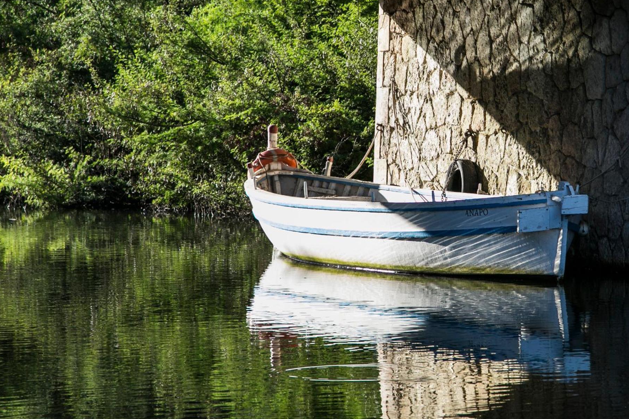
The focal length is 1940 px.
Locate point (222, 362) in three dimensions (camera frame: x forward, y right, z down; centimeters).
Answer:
(1338, -63, 105)

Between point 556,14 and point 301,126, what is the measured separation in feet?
44.8

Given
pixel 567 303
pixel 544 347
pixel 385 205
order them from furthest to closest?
pixel 385 205, pixel 567 303, pixel 544 347

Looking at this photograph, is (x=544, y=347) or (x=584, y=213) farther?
(x=584, y=213)

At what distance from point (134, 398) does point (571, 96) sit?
11.6 m

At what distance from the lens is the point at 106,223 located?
3646 centimetres

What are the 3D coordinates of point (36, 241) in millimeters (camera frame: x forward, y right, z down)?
(30016, -4296, 503)

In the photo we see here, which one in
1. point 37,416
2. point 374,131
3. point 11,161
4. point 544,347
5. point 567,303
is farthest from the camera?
point 11,161

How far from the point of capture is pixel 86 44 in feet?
157

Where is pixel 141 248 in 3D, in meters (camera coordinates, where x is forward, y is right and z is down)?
(27.98, -2.49, 0.56)

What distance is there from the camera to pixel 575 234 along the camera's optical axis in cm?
2127

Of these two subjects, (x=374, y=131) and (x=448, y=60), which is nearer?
(x=448, y=60)

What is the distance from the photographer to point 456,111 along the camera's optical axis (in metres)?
24.6

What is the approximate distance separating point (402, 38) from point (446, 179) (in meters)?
2.36

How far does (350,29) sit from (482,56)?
40.9ft

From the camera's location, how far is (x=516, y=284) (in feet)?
68.3

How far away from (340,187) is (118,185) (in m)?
17.6

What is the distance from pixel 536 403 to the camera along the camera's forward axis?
11072 mm

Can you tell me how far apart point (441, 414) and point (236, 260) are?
14836mm

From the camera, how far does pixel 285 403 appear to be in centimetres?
1130

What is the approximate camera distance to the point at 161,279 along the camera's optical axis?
71.4 feet

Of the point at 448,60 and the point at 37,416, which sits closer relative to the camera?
the point at 37,416

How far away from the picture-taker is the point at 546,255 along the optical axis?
20.4 meters
